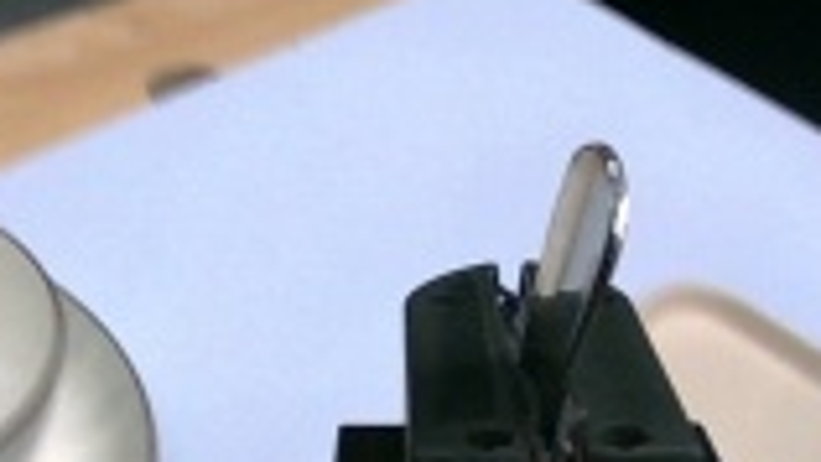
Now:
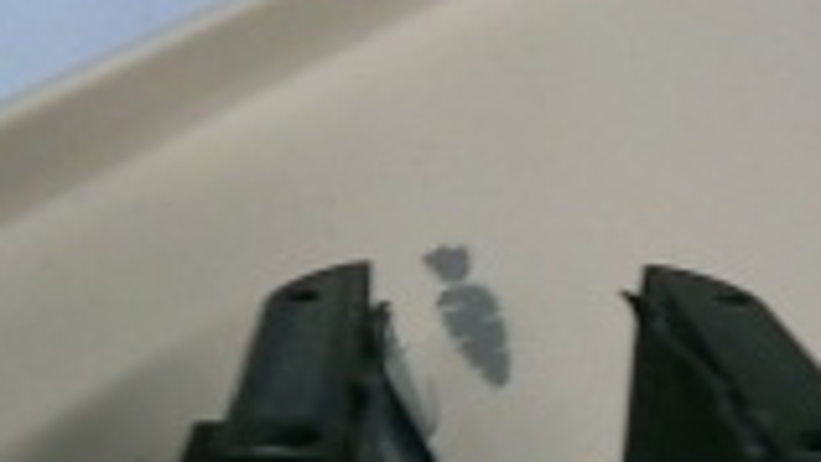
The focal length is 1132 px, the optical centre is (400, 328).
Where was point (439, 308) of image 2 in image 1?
out of view
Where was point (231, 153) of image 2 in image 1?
out of view
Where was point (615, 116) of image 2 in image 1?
out of view
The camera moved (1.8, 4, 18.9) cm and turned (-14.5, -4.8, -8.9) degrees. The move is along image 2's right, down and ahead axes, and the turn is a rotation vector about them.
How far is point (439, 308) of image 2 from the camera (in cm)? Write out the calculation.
Match in image 1: out of view, so can't triangulate
Estimated depth ≈ 14.4 cm
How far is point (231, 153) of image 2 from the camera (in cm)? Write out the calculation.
Match in image 1: out of view, so can't triangulate
Estimated depth ≈ 14.6 cm
